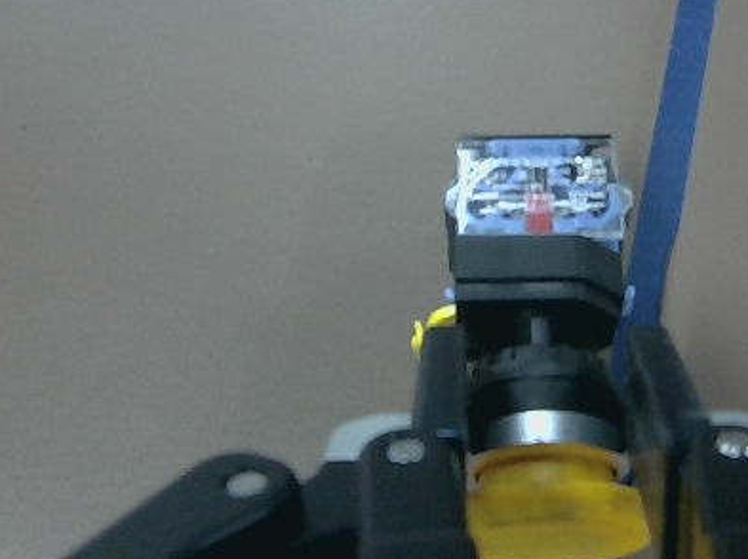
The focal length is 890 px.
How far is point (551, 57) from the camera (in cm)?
23.4
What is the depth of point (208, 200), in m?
0.217
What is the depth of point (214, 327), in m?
0.203
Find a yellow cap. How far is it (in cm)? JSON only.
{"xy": [551, 506], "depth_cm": 12.2}
